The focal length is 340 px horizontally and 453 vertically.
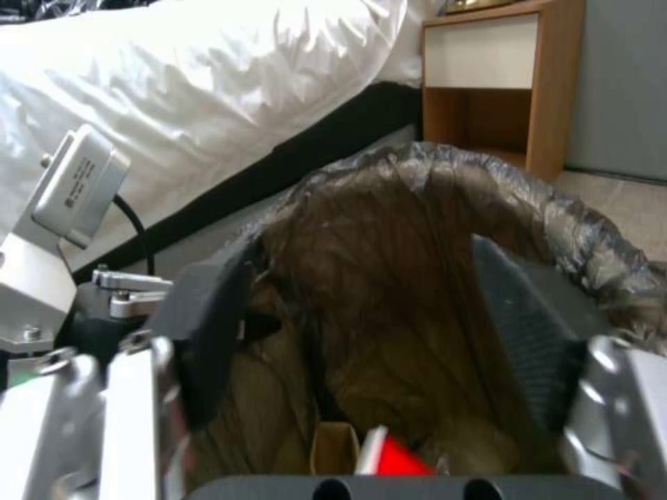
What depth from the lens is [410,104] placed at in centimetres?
125.6

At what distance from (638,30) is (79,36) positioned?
4.942 ft

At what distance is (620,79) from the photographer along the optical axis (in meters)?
1.119

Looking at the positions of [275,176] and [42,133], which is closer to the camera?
[42,133]

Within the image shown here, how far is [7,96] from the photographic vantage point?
1.836 feet

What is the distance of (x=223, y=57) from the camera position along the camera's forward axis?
74.4 centimetres

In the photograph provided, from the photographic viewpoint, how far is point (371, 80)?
1.020 m

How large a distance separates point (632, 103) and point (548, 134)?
28.7 cm

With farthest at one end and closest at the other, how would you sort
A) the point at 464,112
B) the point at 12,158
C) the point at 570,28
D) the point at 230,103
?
the point at 464,112
the point at 570,28
the point at 230,103
the point at 12,158

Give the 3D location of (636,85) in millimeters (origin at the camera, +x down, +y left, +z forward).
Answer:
(-410, -995, 1096)

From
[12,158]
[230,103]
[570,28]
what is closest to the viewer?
[12,158]

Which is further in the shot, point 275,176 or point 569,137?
point 569,137

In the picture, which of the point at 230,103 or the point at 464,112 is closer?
the point at 230,103

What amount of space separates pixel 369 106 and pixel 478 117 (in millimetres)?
623

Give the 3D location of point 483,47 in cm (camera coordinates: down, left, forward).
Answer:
(-48.9, -47.9, 107.0)

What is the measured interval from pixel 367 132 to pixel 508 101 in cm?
63.9

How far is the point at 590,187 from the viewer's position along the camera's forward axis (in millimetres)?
1145

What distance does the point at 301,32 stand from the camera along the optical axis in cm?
85.1

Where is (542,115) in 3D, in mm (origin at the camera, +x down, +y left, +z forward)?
(-326, -670, 1071)

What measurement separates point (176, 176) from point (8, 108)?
276 millimetres

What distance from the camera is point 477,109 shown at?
1.450 m

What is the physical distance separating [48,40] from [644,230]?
1426 millimetres

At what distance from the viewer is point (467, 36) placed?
1093mm
